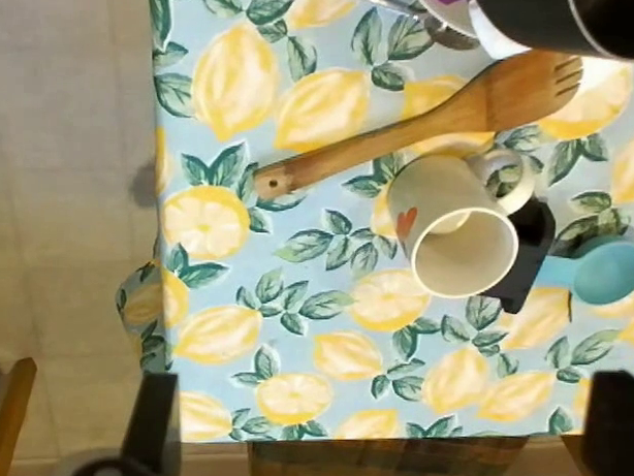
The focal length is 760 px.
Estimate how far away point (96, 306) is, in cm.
165.8
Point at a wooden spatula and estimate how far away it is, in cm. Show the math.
Pixel: (445, 119)
Endpoints: (255, 178), (582, 69)
Span in pixels = sqrt((582 - 255)^2 + (178 - 69)^2) = 345 px
Actual span ≈ 27.0 cm
Distance = focal length * actual span / span in pixels = 760 * 27.0 / 345 = 59.5 cm
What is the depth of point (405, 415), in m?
0.821
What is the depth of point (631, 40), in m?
0.494
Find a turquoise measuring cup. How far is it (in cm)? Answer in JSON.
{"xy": [609, 272], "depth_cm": 70.3}
